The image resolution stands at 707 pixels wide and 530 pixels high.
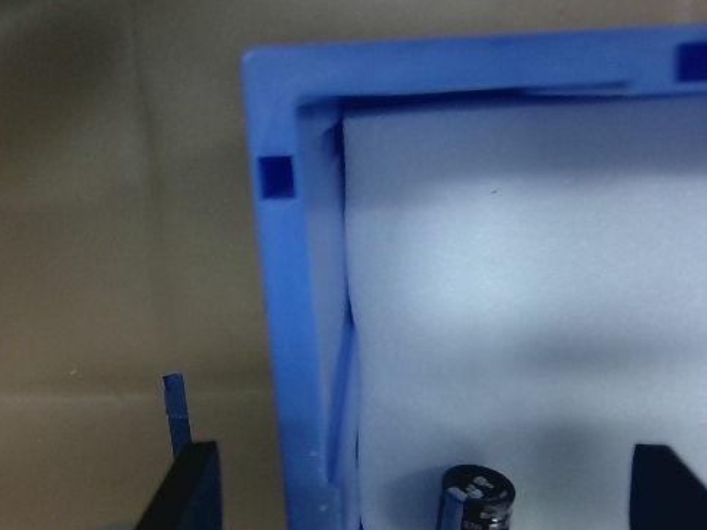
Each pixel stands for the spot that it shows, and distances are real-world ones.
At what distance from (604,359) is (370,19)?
0.173m

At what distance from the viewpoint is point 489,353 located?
0.944 ft

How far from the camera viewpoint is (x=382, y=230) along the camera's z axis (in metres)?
0.276

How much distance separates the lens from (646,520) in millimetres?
132

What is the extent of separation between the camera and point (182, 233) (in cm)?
30.1

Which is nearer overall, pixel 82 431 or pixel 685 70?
pixel 685 70

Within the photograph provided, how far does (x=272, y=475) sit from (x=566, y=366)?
0.147m

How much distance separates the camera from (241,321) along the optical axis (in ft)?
1.014

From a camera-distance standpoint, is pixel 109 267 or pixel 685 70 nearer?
pixel 685 70

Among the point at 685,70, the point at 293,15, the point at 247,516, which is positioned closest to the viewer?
the point at 685,70

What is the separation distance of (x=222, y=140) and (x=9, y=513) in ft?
0.717

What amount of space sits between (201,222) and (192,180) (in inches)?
0.75

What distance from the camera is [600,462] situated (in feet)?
0.977

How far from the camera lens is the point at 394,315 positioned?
285mm

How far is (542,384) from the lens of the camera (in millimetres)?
290

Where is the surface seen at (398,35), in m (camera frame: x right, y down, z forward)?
(0.019, -0.095, 0.276)

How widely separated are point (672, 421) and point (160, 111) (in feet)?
0.851

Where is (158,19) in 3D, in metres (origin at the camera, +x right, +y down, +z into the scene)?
(-0.083, -0.104, 0.283)

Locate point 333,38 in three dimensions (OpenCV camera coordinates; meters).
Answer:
(-0.009, -0.095, 0.280)

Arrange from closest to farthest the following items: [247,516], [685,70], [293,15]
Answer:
1. [685,70]
2. [293,15]
3. [247,516]

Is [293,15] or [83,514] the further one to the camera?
[83,514]

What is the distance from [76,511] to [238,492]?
3.30 inches

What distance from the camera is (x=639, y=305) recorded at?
27.8 cm
